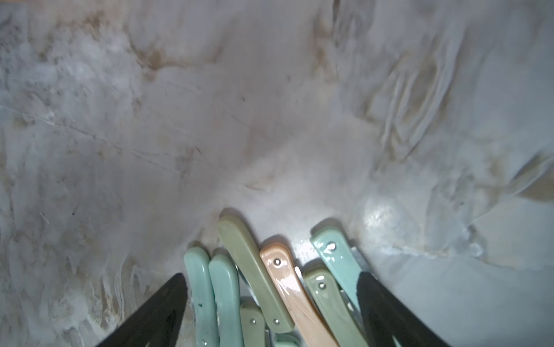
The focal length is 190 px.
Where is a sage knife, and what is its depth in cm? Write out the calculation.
Location: (254, 276)
Endpoints: (223, 213), (288, 331)
Apparent size = √((288 - 223)² + (331 - 213)²) = 135 px
Physical size ≈ 10.3 cm
Distance from the camera = focal length × physical size / apparent size = 190 × 10.3 / 135 = 14.5 cm
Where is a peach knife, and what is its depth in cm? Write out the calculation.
Location: (290, 291)
Endpoints: (285, 305), (306, 294)
Apparent size = √((306 - 285)² + (305 - 294)²) = 24 px
Physical size ≈ 1.9 cm
Distance from the camera = focal length × physical size / apparent size = 190 × 1.9 / 24 = 15.0 cm
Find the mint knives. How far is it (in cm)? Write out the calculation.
Location: (224, 294)
Endpoints: (215, 301), (240, 297)
Apparent size = √((240 - 215)² + (301 - 297)²) = 25 px
Physical size ≈ 2.2 cm
Distance from the camera = focal length × physical size / apparent size = 190 × 2.2 / 25 = 16.7 cm
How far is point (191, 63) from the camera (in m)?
0.143
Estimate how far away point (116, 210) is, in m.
0.187
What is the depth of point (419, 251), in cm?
13.0
